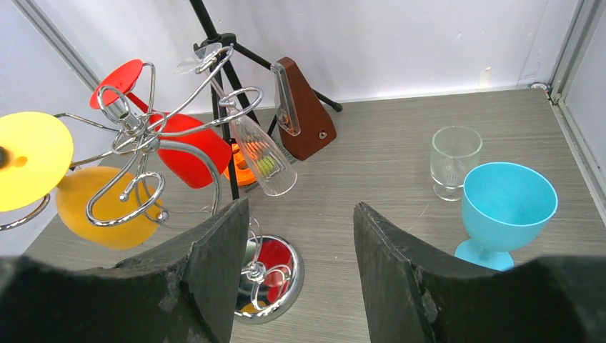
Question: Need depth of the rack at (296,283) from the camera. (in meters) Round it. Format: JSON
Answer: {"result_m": 0.48}

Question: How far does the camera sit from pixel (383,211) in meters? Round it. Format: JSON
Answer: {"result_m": 0.54}

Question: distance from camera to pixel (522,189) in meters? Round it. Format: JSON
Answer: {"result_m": 0.35}

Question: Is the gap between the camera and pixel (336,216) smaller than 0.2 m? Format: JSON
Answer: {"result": false}

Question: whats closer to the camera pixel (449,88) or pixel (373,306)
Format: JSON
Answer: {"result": "pixel (373,306)"}

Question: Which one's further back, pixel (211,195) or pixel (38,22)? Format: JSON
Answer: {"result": "pixel (38,22)"}

